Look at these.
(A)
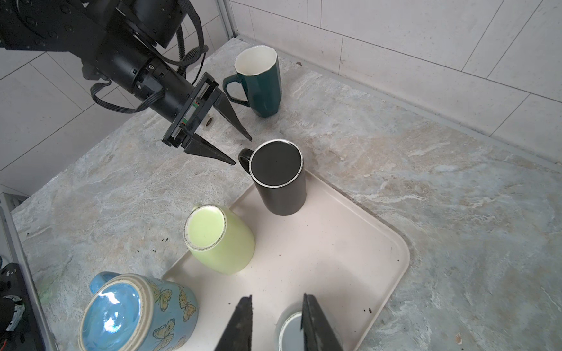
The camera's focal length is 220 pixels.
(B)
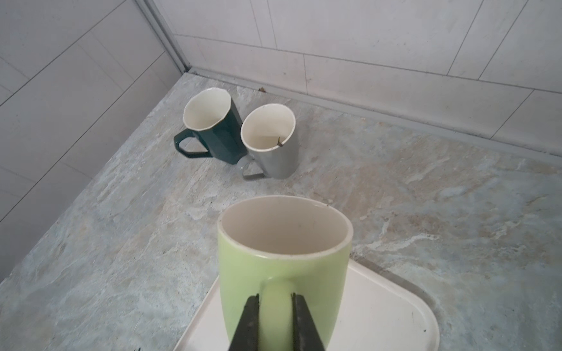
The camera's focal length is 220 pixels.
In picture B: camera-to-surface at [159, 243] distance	0.378m
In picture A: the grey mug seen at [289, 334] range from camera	0.203m
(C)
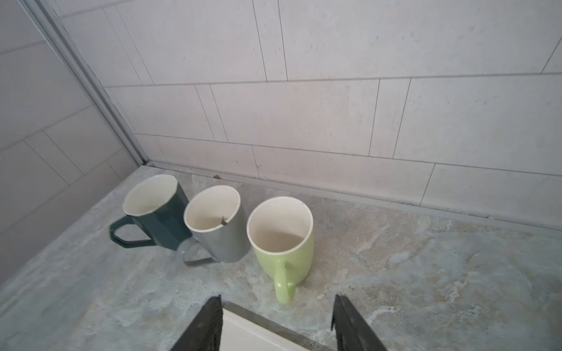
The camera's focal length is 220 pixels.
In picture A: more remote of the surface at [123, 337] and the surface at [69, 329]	the surface at [69, 329]
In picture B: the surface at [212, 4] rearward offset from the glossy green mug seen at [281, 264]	0.352m
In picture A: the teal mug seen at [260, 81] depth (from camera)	0.411m
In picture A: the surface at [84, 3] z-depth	0.234m
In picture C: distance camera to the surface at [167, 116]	0.517m
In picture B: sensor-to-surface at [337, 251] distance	0.105m
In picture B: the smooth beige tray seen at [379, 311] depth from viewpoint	0.264m
